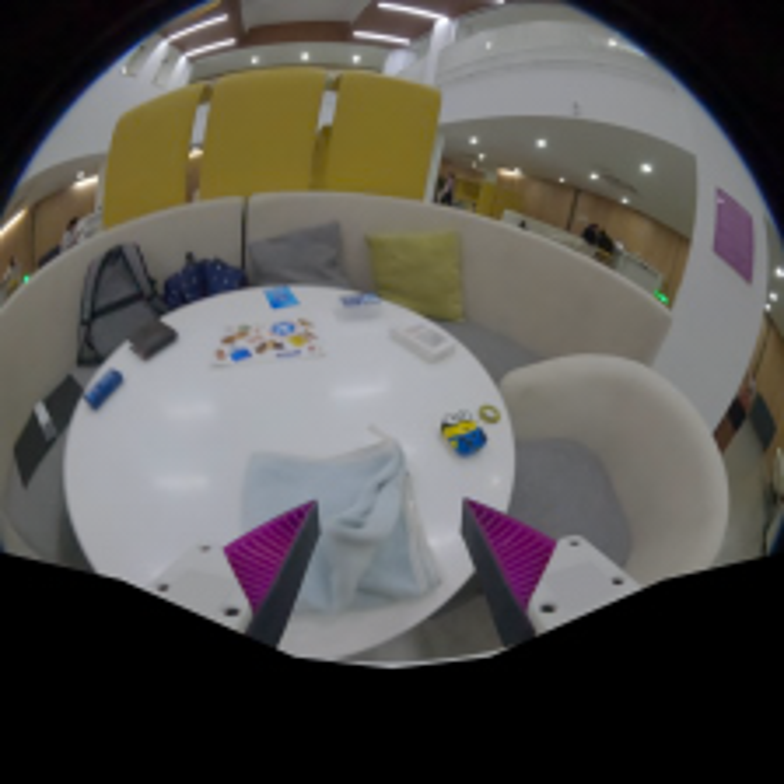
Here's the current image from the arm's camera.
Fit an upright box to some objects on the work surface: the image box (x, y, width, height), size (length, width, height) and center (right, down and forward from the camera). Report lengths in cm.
1. yellow and blue toy: [441, 410, 45, 45]; [5.8, 4.9, 3.0]; [9.8, 6.2, 42.2] cm

